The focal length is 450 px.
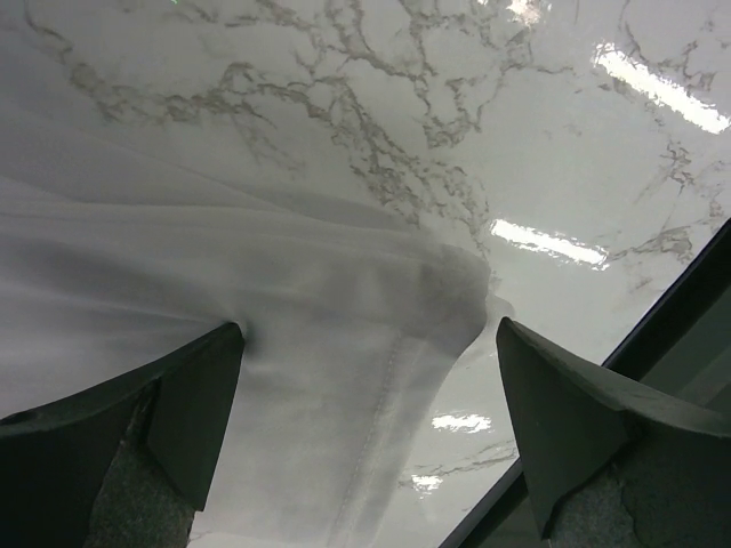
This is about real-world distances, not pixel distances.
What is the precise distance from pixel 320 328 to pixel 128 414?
8.1 centimetres

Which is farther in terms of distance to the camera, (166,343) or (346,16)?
(166,343)

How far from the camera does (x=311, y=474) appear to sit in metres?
0.202

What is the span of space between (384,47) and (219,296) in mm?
87

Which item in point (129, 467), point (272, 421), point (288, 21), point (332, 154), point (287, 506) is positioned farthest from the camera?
point (287, 506)

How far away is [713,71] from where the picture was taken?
0.141 metres

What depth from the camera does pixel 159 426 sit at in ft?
0.303

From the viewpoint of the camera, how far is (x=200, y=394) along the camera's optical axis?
11.3 centimetres

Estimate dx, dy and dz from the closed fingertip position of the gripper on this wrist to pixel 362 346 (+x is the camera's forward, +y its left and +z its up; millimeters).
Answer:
(17, 2, -8)

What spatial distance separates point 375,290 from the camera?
153 millimetres

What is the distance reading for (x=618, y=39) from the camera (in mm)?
127

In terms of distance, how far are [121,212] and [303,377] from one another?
8.6cm

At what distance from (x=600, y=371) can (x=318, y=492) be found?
0.506 ft

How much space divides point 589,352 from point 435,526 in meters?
0.156

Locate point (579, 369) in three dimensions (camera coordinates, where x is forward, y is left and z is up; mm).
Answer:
(104, -48, -22)

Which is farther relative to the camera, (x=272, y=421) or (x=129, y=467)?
(x=272, y=421)

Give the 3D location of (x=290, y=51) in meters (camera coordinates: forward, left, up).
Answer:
(0.109, 0.020, 0.055)

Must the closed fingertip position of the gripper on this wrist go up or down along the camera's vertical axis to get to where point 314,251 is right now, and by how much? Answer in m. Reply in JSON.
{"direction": "up", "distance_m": 0.026}

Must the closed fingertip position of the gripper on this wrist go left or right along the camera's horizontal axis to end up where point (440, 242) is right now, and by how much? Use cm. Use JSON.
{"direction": "right", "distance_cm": 2.5}

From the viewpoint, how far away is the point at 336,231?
140mm

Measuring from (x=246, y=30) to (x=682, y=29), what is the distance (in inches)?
4.90

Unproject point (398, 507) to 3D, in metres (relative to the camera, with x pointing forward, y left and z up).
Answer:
(0.255, -0.015, -0.133)

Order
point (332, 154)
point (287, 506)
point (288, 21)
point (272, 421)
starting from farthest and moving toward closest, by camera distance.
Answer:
point (287, 506) > point (272, 421) > point (332, 154) > point (288, 21)

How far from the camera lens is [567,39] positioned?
124 mm

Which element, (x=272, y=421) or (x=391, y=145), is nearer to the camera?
(x=391, y=145)

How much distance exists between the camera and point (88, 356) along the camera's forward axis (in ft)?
0.474

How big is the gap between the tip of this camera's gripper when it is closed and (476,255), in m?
0.049
